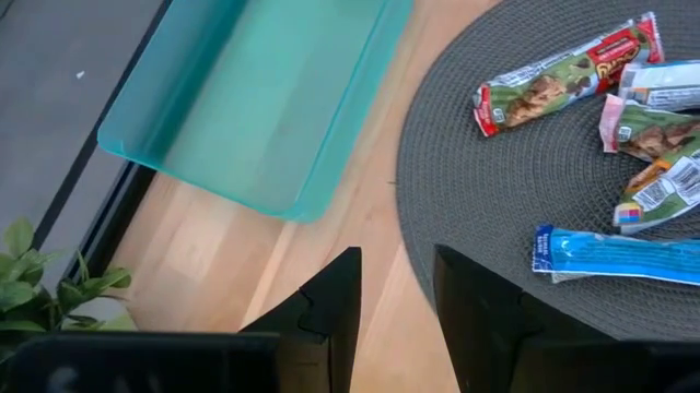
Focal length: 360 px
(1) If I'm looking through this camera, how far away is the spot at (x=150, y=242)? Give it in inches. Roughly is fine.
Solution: 12 inches.
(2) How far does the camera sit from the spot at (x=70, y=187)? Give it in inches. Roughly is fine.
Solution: 62 inches.
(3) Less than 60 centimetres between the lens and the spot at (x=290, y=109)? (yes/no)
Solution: Yes.
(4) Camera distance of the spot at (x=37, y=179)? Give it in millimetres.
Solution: 1609 millimetres.
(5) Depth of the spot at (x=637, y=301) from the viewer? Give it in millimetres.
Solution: 222 millimetres.
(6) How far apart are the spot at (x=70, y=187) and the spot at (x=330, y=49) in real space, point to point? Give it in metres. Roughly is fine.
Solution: 1.76 metres.
